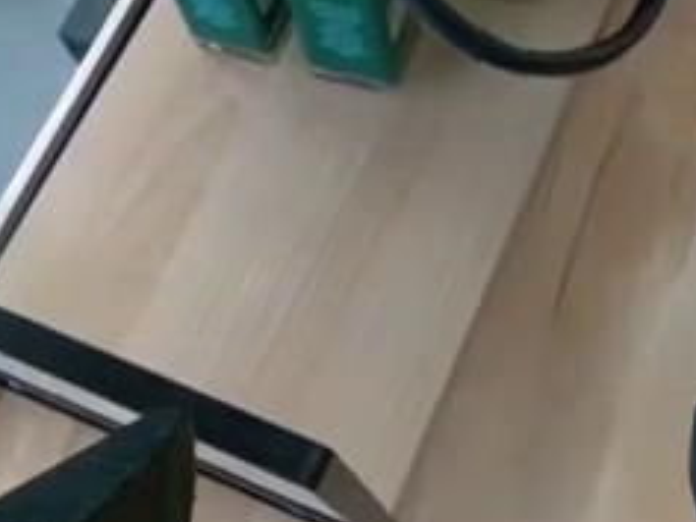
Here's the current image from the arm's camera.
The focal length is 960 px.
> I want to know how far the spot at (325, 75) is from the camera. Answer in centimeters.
Somewhere near 41.4 cm.
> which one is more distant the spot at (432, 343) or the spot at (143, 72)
The spot at (143, 72) is deeper.
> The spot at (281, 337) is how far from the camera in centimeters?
Approximately 37.3 cm.
